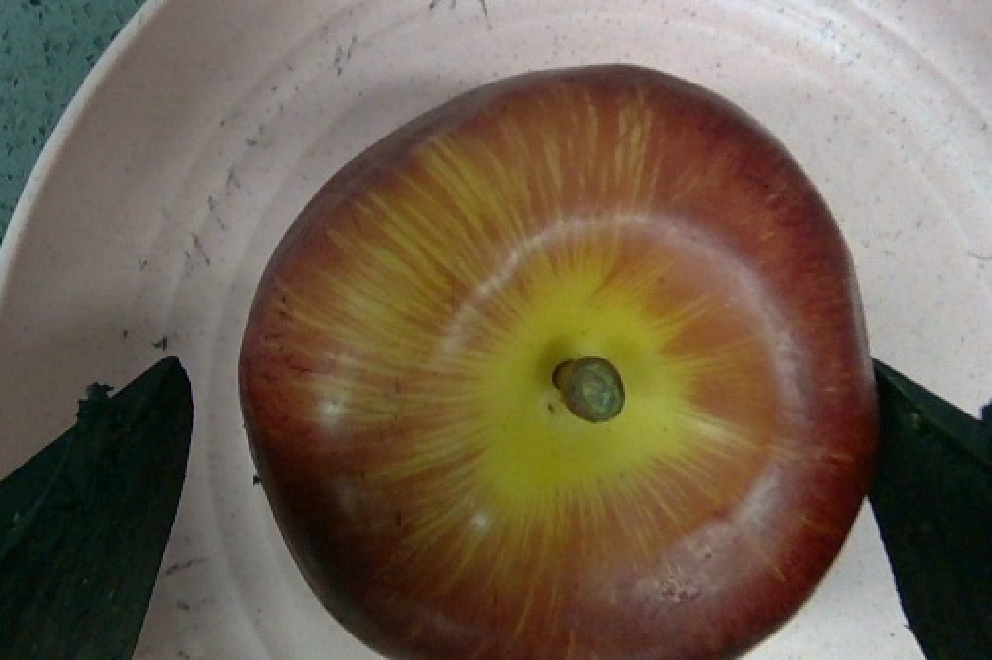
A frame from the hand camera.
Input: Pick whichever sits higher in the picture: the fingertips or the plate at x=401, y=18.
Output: The plate at x=401, y=18
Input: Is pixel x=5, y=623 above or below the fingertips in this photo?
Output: Below
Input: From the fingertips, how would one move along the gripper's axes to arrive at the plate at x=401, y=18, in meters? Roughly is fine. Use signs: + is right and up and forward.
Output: -0.02, 0.03, 0.07
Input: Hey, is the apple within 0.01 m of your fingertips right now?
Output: Nope
